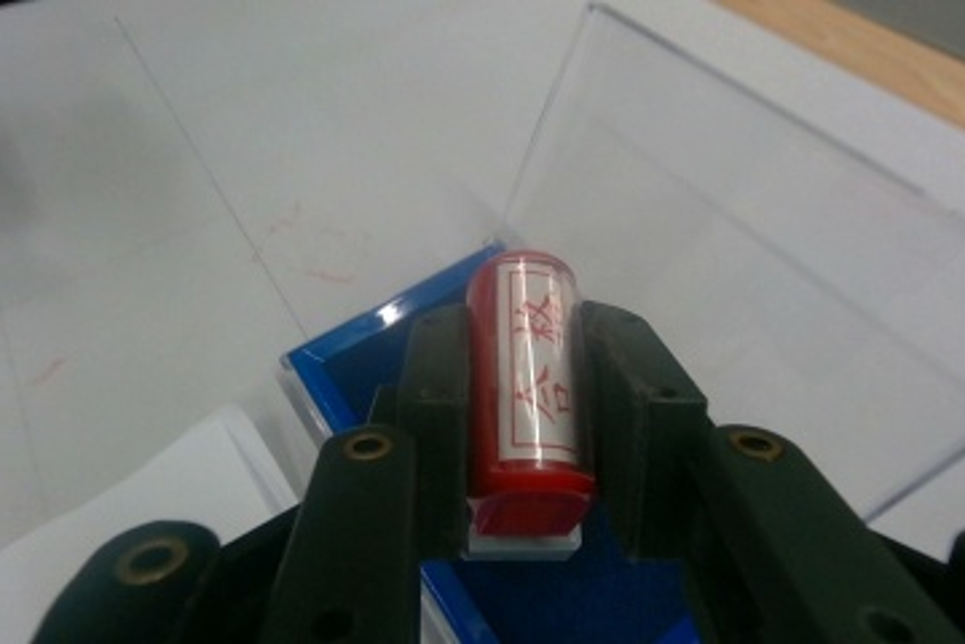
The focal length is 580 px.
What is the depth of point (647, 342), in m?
0.09
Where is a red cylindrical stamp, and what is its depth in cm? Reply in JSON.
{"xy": [532, 462], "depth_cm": 8.2}
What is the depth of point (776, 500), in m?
0.06
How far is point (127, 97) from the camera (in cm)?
29.4
